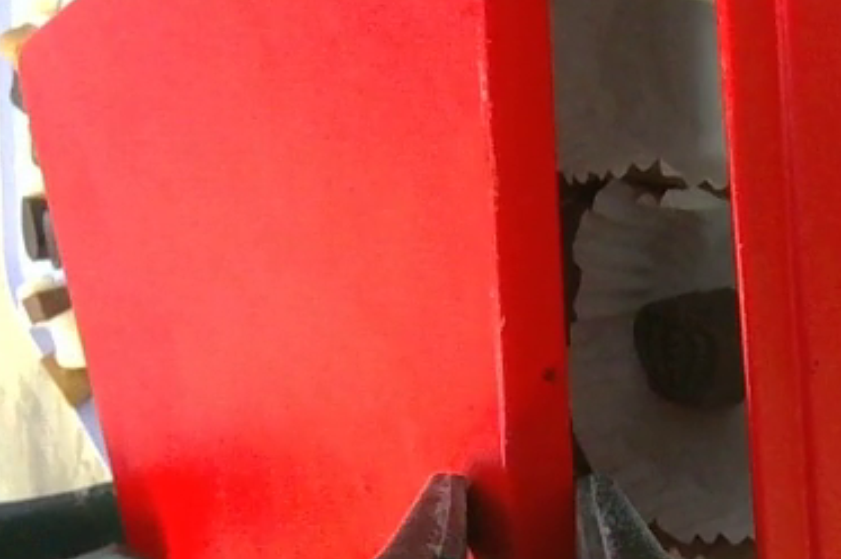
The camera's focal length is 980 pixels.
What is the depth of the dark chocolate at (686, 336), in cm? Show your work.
Real span ≈ 2.3 cm
Edge pixels: (683, 295), (692, 409)
Span in pixels = √((692 - 683)² + (409 - 295)²) = 114 px
Depth = focal length × real span / span in pixels = 980 × 2.3 / 114 = 19.8 cm
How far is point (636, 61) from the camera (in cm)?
18.9
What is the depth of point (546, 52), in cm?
12.8
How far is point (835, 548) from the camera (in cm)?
13.9
